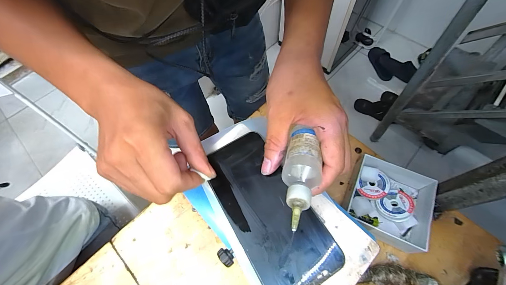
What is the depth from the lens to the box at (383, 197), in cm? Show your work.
Edges: (346, 189), (432, 221)
Real size across the line of sight ≈ 13.3 cm
Size in the image = sqrt((432 - 346)^2 + (221 - 189)^2) = 92 px
Focal length ≈ 230 px
Distance from the camera = focal length * real size / size in the image = 230 * 13.3 / 92 = 33.2 cm
